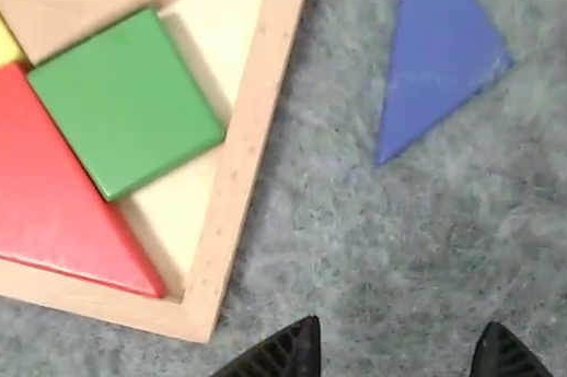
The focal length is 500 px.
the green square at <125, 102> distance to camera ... 13.0cm
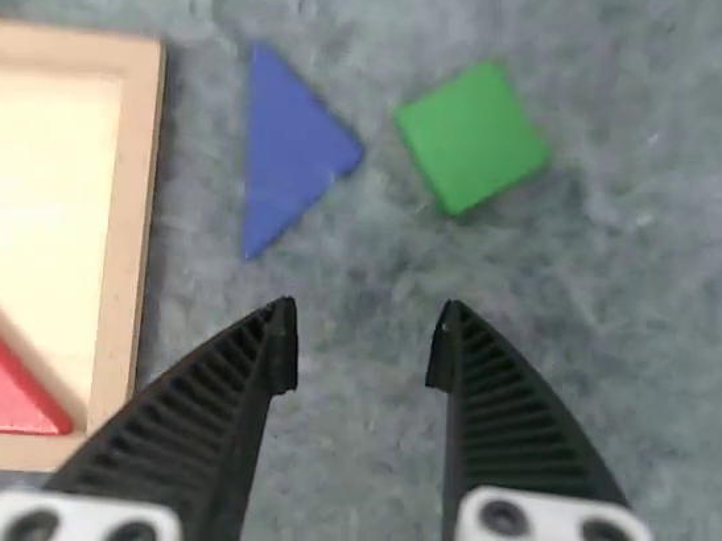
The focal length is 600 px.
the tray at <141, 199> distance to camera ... 17.0cm
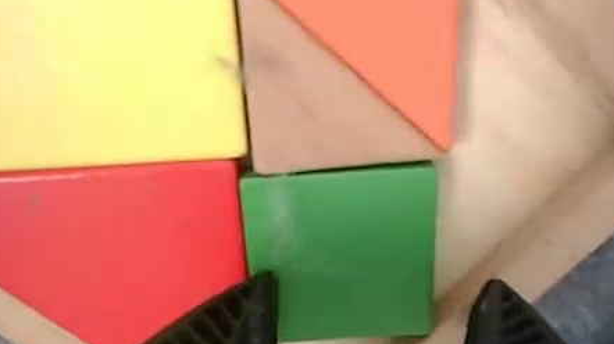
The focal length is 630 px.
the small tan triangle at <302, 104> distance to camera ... 11.4cm
